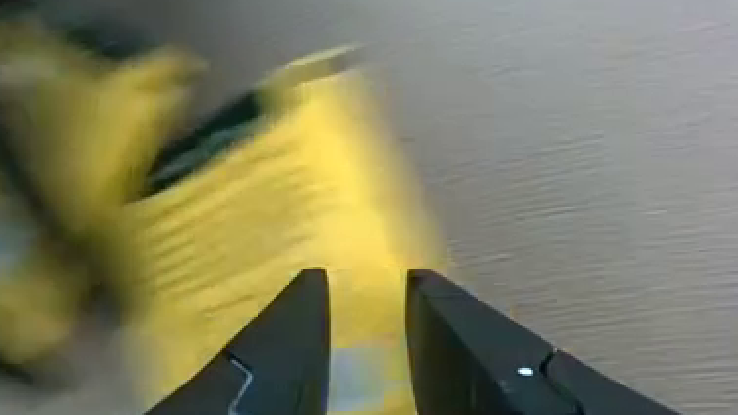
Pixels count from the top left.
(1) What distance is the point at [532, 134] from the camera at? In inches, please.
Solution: 4.7 in.
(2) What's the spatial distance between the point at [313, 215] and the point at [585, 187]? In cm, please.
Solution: 5.0 cm.
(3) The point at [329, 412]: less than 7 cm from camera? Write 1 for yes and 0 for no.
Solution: 0
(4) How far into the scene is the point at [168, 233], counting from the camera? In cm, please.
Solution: 13.0 cm.
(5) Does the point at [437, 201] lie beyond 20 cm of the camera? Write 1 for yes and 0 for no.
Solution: 0
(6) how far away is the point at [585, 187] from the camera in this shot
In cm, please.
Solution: 11.8 cm.
